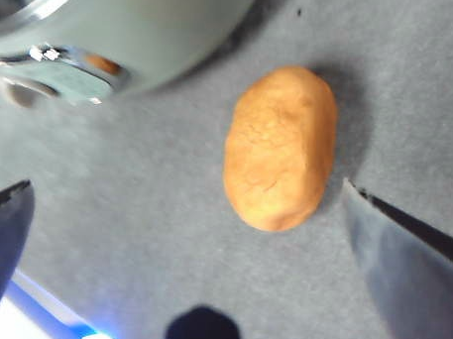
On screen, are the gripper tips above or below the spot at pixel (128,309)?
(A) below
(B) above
(B)

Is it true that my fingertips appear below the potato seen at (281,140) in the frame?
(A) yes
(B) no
(A)

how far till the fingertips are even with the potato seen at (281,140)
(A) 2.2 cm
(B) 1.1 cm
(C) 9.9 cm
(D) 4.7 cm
(C)

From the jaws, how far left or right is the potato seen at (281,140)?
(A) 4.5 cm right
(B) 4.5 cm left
(A)

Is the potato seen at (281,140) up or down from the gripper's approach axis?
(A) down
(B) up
(A)

